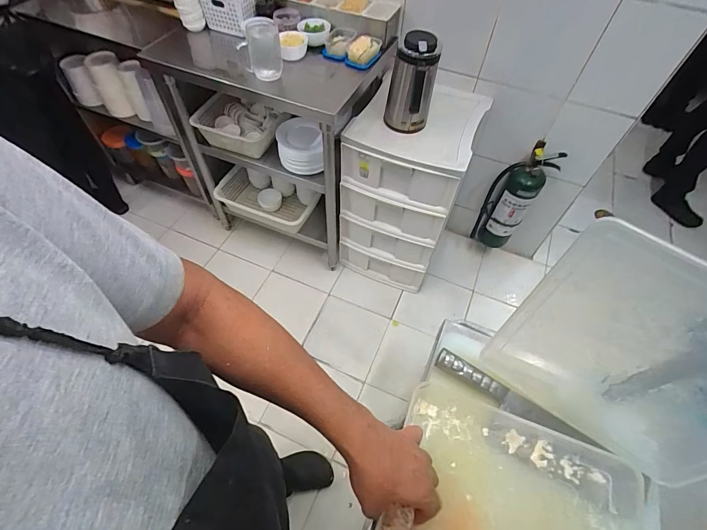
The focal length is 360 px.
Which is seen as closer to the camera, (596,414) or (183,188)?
(596,414)

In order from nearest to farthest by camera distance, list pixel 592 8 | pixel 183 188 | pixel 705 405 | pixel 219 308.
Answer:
pixel 219 308 → pixel 705 405 → pixel 592 8 → pixel 183 188

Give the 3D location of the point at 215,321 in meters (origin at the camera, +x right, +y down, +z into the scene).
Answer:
(-0.138, 0.057, 0.358)

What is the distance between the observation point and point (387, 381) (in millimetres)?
1416

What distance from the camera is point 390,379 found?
1.415 meters

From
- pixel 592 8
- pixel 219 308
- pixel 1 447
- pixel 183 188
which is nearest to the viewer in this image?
pixel 1 447

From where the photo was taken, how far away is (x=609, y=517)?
1.514 feet

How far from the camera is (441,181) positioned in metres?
1.089

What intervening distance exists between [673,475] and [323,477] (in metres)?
0.994

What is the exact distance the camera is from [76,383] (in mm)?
182

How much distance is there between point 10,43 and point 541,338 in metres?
1.783

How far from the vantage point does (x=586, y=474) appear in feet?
1.590

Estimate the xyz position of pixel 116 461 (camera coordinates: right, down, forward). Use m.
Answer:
(-0.123, 0.102, 0.187)

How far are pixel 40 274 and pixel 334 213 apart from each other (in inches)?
50.28

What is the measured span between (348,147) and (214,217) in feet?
3.166

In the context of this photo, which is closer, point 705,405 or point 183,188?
point 705,405

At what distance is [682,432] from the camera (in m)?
0.444

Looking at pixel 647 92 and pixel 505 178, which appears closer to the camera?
pixel 647 92

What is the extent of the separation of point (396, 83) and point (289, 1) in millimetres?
442

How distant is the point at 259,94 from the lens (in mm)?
1037

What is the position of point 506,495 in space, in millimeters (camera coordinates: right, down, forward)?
(205, 307, 480)

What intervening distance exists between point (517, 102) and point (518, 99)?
0.53 inches

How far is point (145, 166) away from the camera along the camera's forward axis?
1738mm
